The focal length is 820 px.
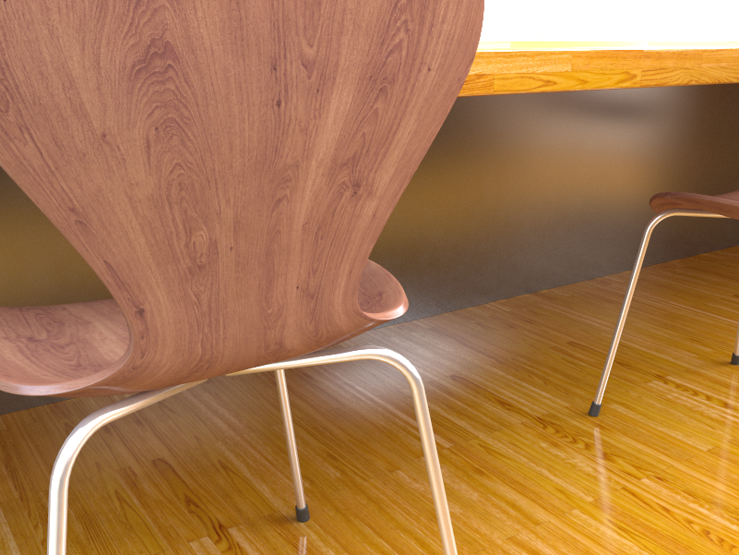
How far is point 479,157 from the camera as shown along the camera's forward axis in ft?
6.08

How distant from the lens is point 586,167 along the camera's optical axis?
6.74ft

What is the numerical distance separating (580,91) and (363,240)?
1499 mm

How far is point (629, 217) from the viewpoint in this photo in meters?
2.19

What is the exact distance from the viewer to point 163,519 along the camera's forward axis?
1.10 m

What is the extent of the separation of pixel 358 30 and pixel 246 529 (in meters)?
0.73

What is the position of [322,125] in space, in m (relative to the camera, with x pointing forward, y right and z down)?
(0.57, -0.03, -0.11)

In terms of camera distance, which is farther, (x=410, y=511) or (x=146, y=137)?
(x=410, y=511)

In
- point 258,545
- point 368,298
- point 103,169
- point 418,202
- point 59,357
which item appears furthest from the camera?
point 418,202

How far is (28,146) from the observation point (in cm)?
48

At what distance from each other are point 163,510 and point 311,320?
0.61 m

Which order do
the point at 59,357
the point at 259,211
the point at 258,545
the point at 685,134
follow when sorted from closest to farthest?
the point at 259,211, the point at 59,357, the point at 258,545, the point at 685,134

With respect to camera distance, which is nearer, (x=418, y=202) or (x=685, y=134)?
(x=418, y=202)

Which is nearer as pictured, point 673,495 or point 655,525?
point 655,525

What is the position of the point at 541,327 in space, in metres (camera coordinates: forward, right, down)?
(1.81, 0.38, 0.11)

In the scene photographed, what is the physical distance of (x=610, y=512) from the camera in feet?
3.62

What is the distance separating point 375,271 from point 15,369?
337 mm

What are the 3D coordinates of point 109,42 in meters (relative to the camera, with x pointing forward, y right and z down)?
(0.48, -0.15, -0.13)

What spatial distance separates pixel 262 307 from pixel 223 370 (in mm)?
61

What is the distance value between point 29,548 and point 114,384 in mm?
597

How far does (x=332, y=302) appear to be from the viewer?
642 mm

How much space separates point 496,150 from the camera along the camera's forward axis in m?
1.88

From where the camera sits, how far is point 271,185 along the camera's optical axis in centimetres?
57
